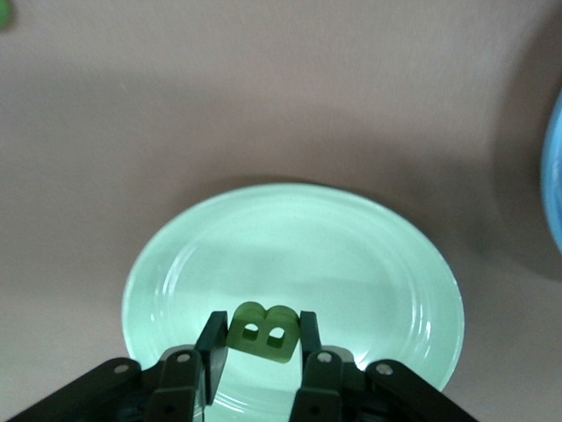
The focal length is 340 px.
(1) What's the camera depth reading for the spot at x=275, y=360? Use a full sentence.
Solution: The spot at x=275, y=360 appears at a camera distance of 15.1 cm.
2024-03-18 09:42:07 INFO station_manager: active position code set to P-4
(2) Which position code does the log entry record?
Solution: P-4
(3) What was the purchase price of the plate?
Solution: The photo cannot show that.
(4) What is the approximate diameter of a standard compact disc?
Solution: A standard compact disc is approximately 12 centimetres in diameter.
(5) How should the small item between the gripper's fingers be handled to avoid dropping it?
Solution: It should be held with steady, moderate pressure on its opposite sides and moved slowly.
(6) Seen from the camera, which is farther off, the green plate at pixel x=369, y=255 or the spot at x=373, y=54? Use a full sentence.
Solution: Ranking the green plate at pixel x=369, y=255 and the spot at x=373, y=54 by depth, the farther comes out as the green plate at pixel x=369, y=255.
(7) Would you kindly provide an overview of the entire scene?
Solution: A black two-fingered gripper holds a small green piece shaped like the letter B above a pale green plate. The plate rests on a plain greyish-beige surface. Part of a blue object is visible at the right edge, and a bit of something green appears in the top left corner.
